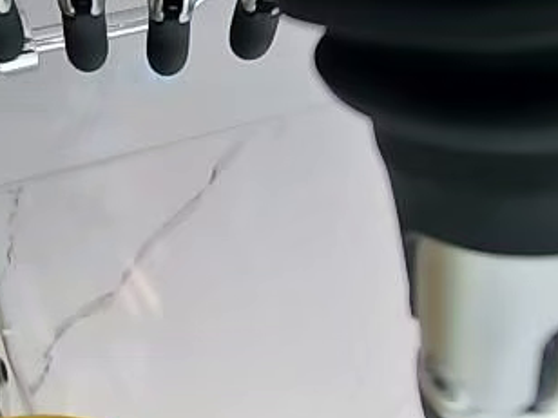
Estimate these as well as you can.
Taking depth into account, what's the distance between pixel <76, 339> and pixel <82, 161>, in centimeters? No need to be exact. About 20 centimeters
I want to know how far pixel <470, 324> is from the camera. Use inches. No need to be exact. About 3 inches
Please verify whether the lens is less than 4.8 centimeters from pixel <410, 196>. No
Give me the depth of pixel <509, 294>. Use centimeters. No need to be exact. About 7 centimeters
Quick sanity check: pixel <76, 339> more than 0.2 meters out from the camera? Yes
